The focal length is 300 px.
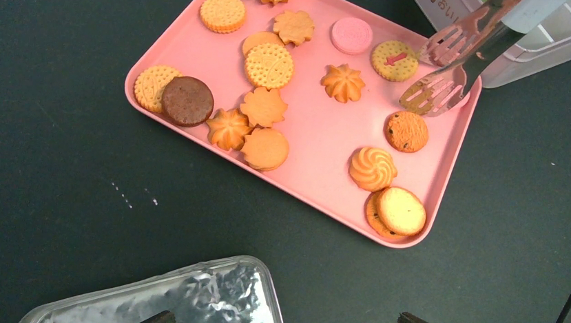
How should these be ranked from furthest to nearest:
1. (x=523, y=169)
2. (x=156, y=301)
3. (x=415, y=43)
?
(x=415, y=43)
(x=523, y=169)
(x=156, y=301)

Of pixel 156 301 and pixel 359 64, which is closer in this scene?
pixel 156 301

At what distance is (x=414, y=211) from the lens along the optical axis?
24.5cm

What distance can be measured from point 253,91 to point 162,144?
99 millimetres

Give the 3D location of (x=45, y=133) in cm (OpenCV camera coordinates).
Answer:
(-21.9, -2.6, 27.1)

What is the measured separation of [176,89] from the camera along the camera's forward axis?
0.854 ft

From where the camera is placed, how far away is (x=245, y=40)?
305 mm

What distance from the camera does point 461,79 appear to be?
0.24 meters

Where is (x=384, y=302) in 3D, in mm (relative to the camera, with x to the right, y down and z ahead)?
(79, 113, 237)

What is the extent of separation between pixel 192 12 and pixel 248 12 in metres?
0.06

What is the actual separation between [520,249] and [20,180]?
438 millimetres

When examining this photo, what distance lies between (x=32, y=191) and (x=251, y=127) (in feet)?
0.64

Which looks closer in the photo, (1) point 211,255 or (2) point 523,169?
(1) point 211,255

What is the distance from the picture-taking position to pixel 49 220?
0.25 m

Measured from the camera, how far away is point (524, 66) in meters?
0.28

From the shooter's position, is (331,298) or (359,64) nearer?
(331,298)

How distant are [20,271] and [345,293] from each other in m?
0.26

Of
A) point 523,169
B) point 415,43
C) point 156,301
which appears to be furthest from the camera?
point 415,43

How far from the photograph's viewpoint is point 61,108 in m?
0.28

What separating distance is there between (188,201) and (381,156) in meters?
0.17

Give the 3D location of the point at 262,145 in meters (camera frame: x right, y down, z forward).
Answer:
(-0.020, -0.014, 0.259)

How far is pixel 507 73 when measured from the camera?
0.951 ft

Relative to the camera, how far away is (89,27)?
313mm
